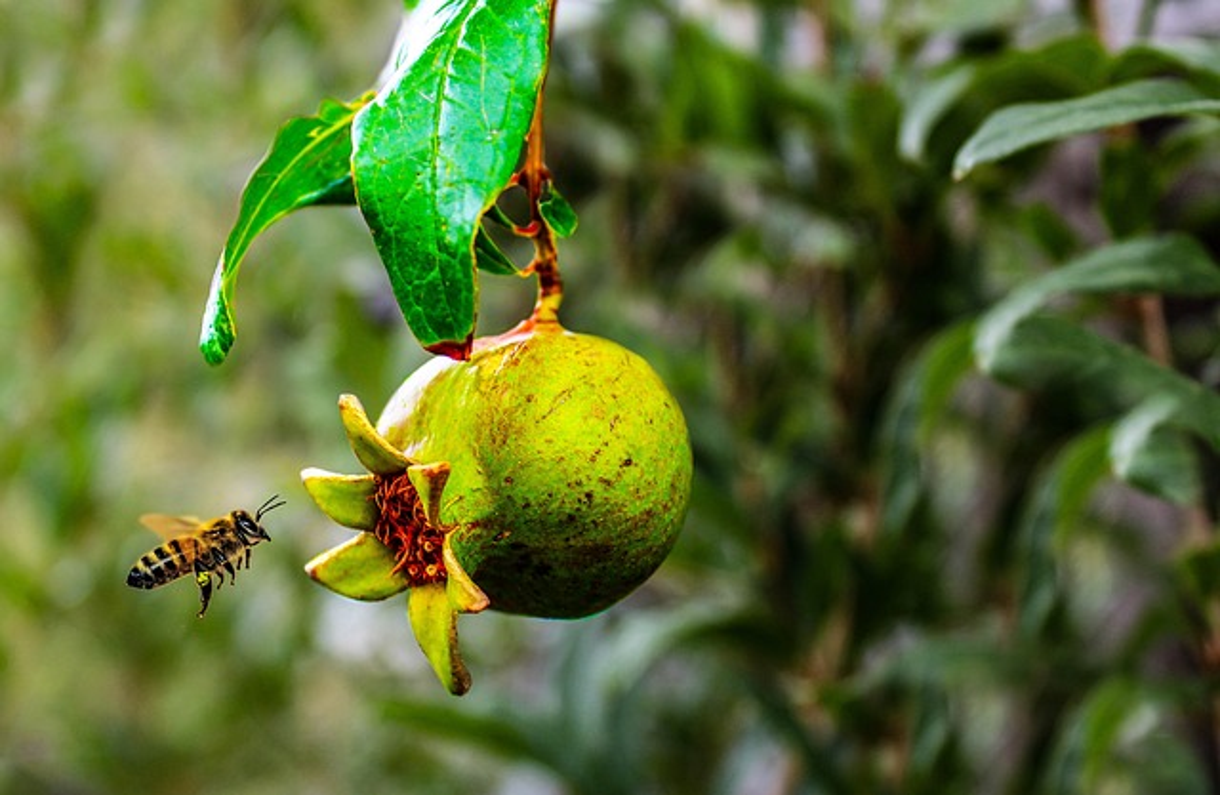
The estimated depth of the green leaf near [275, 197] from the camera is 17.9 cm.
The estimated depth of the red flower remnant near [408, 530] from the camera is 16.9 cm.
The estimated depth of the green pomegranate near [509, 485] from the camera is 16.6 cm.
